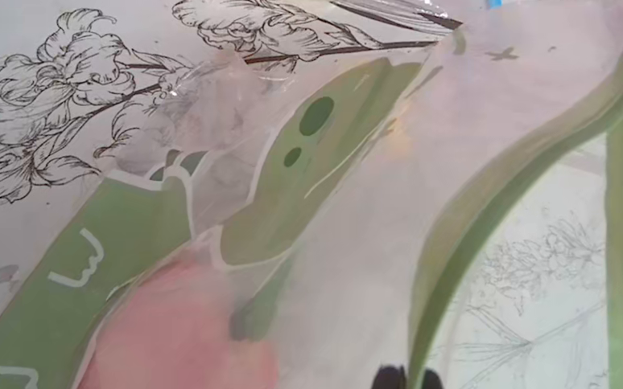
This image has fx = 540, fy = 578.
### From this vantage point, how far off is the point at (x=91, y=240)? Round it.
34 centimetres

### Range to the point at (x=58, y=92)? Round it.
39 centimetres

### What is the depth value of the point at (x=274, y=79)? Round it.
40 centimetres

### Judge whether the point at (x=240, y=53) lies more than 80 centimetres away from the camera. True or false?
False

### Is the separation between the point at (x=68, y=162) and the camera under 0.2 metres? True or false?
False

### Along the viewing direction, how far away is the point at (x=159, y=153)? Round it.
38 centimetres

